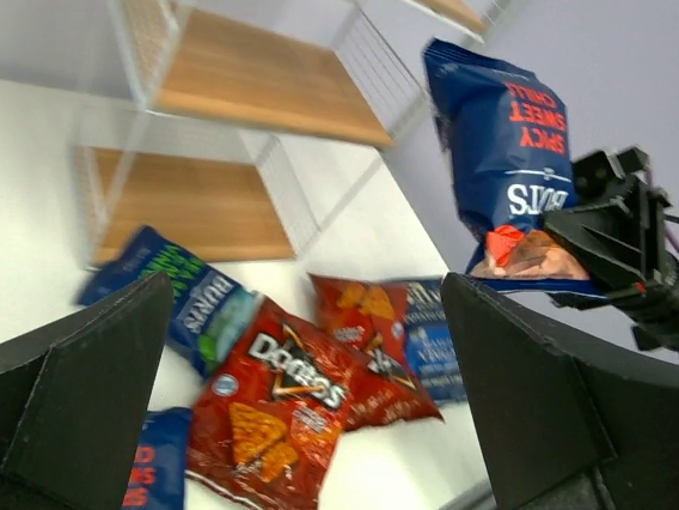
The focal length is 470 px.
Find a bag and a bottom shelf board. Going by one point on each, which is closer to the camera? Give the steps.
Bag: at (501, 121), depth ~ 29.6 cm
Bottom shelf board: at (212, 205), depth ~ 68.5 cm
Depths: 29.6 < 68.5
Closer to the camera: bag
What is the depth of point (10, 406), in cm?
7.0
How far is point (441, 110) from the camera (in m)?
0.326
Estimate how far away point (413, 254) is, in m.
0.901
